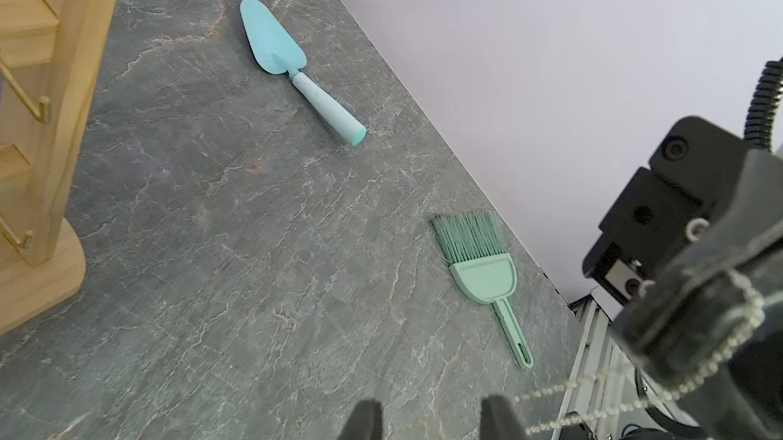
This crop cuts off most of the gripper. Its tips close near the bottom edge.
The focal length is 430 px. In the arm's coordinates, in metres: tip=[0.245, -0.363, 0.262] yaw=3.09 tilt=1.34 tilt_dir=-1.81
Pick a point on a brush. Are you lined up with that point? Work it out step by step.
Brush: at (473, 260)
Where the gripper would land if it went straight down: (424, 421)
Error right in the picture ~ 0.253 m
Error up in the picture ~ 0.285 m
Picture right, in the arm's axes = (cos(yaw), sin(yaw)) = (cos(3.09), sin(3.09)) = (-0.999, 0.052)
Picture up, in the arm's axes = (-sin(yaw), cos(yaw)) = (-0.052, -0.999)
Move = error right * picture right + error up * picture up = 0.253 * (-0.999, 0.052) + 0.285 * (-0.052, -0.999) = (-0.268, -0.272) m
Goal = tip + move = (0.245, -0.363) + (-0.268, -0.272) = (-0.023, -0.635) m
Length of the move = sqrt((-0.268)**2 + (-0.272)**2) = 0.382 m
Lined up (within 0.02 m)? 0.382 >= 0.02, so no
